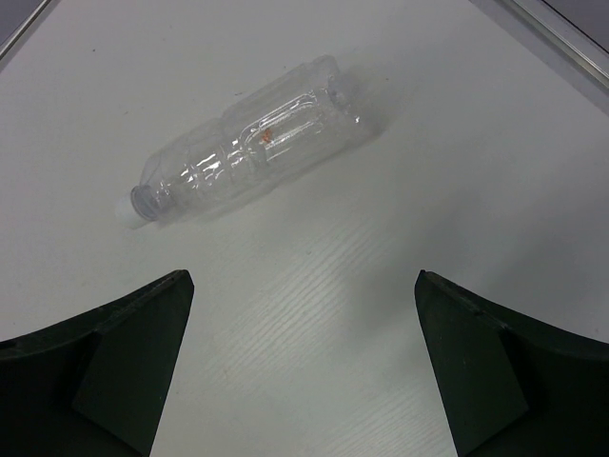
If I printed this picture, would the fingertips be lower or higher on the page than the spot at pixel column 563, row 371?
higher
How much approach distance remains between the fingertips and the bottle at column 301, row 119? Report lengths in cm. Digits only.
19
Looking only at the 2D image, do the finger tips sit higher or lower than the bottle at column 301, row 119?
lower
